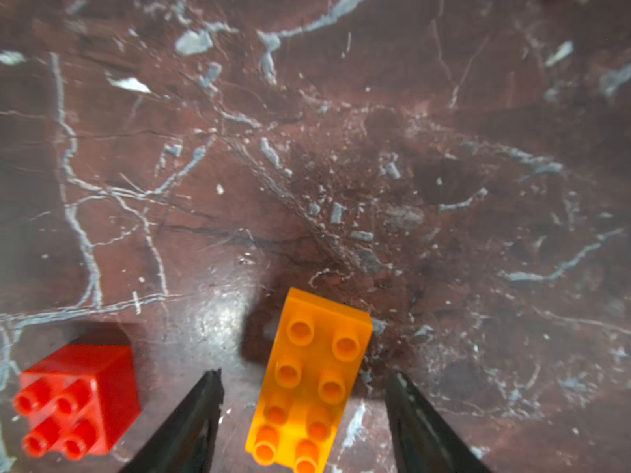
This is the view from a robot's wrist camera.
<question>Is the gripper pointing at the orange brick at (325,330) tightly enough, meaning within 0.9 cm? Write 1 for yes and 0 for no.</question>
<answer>0</answer>
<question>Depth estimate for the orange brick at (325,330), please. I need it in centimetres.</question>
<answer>9.3 cm</answer>
